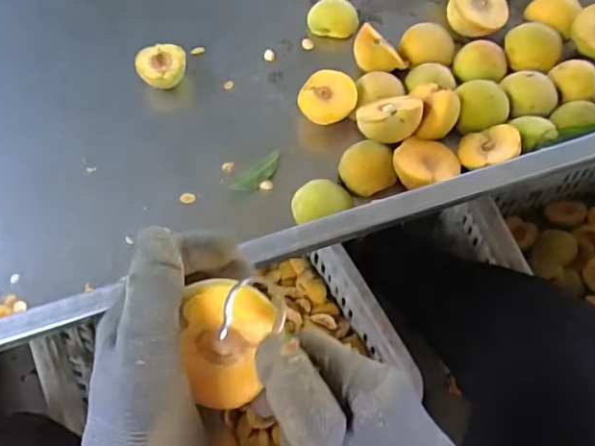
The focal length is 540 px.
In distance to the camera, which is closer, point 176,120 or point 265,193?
point 265,193

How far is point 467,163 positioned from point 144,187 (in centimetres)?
32.1

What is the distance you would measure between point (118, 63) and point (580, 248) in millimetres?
733

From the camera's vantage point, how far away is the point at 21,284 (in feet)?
1.642

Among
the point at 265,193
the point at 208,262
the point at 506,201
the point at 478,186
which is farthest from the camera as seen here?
the point at 506,201

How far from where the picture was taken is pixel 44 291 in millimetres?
497

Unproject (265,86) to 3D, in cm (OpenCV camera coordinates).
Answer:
(-3.6, -15.3, 60.2)

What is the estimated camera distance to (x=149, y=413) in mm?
234

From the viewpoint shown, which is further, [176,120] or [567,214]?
[567,214]

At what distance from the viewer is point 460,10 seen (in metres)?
0.598

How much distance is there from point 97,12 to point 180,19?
103 mm

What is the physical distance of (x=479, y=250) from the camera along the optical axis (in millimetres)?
739

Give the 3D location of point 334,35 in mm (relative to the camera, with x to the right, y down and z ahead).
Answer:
(43, -221, 633)

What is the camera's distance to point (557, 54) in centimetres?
58.8

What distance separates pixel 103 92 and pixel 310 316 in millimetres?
367

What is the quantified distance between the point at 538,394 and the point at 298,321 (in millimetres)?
298

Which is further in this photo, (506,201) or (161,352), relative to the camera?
(506,201)

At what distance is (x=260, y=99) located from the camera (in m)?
0.591

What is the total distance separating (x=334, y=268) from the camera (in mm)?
657

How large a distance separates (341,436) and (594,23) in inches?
21.37

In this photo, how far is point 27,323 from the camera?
1.428 ft

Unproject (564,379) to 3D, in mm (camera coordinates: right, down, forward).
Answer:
(235, 137, 475)

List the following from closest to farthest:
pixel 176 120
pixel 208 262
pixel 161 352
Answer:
pixel 161 352 < pixel 208 262 < pixel 176 120
